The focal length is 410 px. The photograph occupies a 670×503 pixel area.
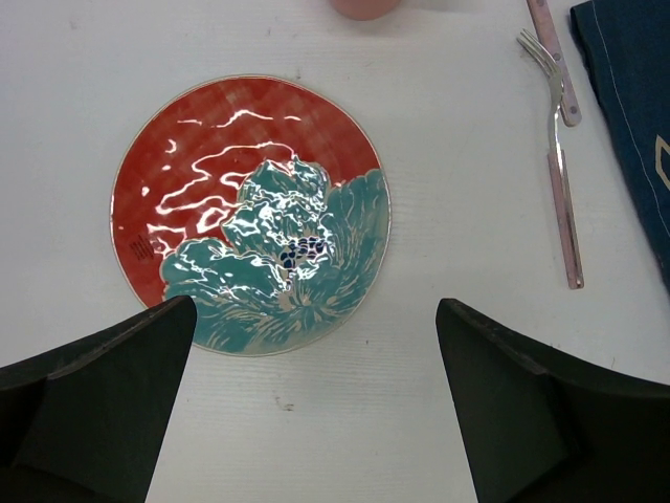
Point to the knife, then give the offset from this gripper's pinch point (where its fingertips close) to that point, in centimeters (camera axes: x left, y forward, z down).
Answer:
(550, 42), offset (-18.7, 18.4, -19.5)

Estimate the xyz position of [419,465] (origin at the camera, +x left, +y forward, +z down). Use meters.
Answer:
(-0.075, 0.342, 0.174)

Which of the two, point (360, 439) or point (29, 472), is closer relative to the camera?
point (29, 472)

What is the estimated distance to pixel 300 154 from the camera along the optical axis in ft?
1.068

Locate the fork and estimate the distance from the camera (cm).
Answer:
(560, 157), 33.8 cm

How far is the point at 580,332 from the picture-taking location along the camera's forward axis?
0.341m

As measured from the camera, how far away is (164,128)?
1.021 feet

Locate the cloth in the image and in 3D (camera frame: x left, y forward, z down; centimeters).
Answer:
(628,105), at (-24.5, 33.3, -12.6)

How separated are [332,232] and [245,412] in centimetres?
16.6

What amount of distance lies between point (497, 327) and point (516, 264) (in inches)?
10.03

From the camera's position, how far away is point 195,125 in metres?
0.316

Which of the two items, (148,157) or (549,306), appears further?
(549,306)

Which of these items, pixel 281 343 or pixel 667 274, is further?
pixel 667 274

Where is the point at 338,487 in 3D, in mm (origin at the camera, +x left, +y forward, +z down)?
(-7, 342, 193)

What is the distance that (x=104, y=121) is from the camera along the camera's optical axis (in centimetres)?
33.5

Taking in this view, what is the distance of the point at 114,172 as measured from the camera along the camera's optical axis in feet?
1.101

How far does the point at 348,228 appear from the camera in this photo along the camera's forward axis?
324 mm

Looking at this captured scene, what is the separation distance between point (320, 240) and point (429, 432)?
185 mm

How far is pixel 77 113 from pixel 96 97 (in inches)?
0.80

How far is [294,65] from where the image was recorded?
335mm
